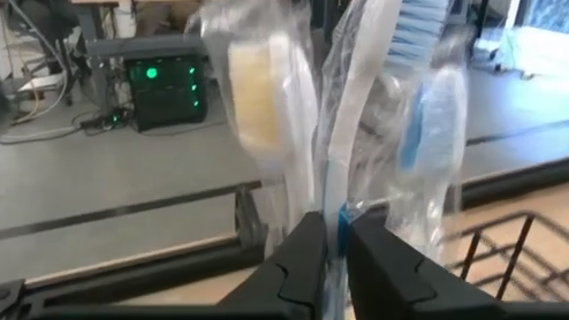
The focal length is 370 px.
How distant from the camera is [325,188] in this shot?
0.331 feet

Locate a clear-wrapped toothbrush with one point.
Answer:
(394, 77)

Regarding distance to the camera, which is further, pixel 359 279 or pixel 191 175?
pixel 191 175

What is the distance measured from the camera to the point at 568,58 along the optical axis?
3.96 m

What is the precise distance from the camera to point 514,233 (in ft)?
1.06

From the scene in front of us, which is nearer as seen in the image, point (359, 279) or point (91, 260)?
point (359, 279)

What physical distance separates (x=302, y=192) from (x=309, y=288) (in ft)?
0.16

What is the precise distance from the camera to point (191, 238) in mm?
1654

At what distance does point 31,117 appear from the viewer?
292.8 centimetres

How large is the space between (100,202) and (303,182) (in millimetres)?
2056

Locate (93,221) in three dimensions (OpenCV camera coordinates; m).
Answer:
(-0.891, 0.289, 1.783)

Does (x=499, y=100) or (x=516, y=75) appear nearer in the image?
(x=499, y=100)

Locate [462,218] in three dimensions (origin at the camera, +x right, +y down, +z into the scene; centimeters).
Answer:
(16.9, 5.5, 34.4)

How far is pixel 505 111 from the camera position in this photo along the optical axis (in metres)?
2.93

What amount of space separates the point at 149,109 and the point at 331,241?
2755 millimetres

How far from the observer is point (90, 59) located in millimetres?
2713

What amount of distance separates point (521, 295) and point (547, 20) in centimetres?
566.6

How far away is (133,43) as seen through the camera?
2543 millimetres
